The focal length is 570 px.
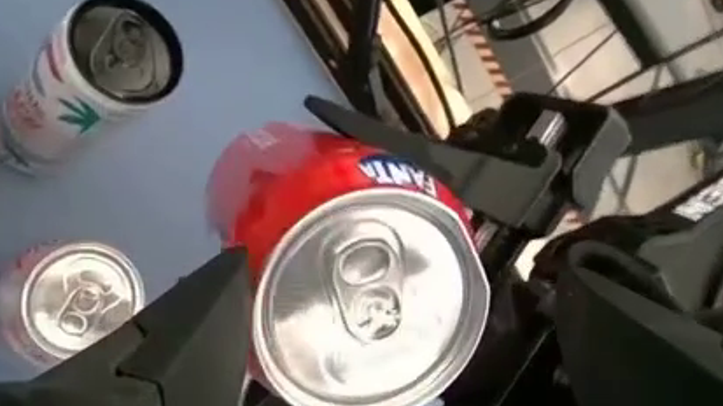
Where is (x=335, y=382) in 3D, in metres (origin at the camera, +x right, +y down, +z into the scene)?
(-0.006, 0.041, 0.131)

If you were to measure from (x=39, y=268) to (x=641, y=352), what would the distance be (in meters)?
0.25

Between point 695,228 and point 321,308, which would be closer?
point 321,308

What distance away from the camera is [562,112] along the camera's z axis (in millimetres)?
232

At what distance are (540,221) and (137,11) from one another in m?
0.21

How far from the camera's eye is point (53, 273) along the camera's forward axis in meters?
0.25

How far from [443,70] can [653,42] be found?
1.465 ft

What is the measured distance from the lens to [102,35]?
25.9 cm

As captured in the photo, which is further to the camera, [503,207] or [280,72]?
[280,72]

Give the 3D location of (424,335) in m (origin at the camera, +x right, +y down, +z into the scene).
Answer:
(0.015, 0.031, 0.134)

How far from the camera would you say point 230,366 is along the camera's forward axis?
8.1 centimetres

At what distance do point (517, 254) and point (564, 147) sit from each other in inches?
1.90

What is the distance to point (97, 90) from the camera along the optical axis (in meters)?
0.26

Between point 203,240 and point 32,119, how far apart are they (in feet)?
0.57

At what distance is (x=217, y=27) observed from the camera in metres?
0.49

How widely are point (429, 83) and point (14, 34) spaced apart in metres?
0.45

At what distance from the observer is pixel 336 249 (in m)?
0.13

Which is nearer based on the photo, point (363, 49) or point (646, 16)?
point (363, 49)

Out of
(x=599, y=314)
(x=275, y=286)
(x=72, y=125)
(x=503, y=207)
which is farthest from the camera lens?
(x=72, y=125)

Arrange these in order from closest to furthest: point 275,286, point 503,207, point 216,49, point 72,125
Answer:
point 275,286 < point 503,207 < point 72,125 < point 216,49

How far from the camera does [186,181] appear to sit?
44.4 centimetres

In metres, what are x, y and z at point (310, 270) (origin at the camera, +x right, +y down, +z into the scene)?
(-0.012, 0.015, 0.130)

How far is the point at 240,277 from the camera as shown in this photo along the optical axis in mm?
90
